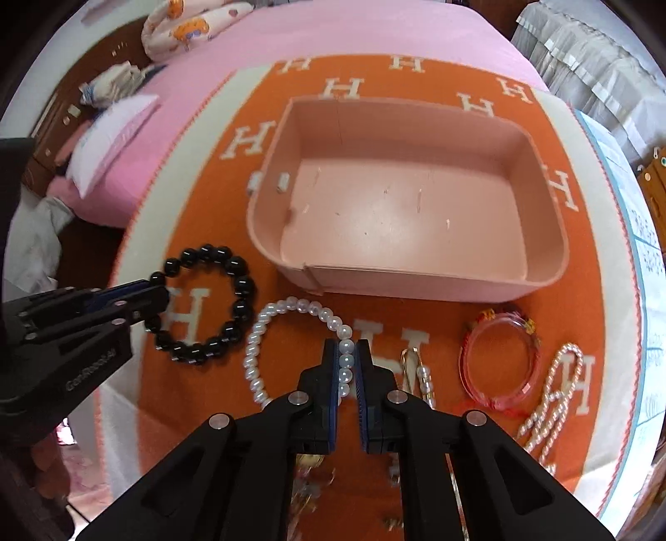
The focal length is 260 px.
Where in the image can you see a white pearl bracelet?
[291,305]

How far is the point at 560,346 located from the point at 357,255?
0.621 feet

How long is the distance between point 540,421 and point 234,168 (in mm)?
362

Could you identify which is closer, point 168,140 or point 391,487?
point 391,487

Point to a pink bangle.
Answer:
(500, 362)

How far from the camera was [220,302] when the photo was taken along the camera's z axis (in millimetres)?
191

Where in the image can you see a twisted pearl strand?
[554,391]

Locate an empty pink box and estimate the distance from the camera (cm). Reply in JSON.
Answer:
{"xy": [416, 217], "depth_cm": 19.1}

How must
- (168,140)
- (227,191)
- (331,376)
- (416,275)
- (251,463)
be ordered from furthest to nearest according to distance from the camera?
(168,140)
(227,191)
(416,275)
(331,376)
(251,463)

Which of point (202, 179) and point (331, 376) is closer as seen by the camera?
point (331, 376)

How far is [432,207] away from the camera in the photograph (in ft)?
0.631

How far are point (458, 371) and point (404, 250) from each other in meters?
0.096

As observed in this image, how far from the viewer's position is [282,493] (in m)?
0.042

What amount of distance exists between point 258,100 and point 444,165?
9.99 inches

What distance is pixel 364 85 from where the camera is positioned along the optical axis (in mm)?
251

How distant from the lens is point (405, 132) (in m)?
0.193

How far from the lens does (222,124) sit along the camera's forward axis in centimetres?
25.2

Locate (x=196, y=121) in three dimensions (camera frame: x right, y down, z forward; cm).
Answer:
(-21.3, -23.7, 26.5)

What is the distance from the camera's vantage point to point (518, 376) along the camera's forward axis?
15.1 cm

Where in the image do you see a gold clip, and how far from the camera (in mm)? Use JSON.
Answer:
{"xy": [412, 362], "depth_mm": 163}

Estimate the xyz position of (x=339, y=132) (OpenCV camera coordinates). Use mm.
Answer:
(-5, -140, 203)

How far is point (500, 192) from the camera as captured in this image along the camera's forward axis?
192mm
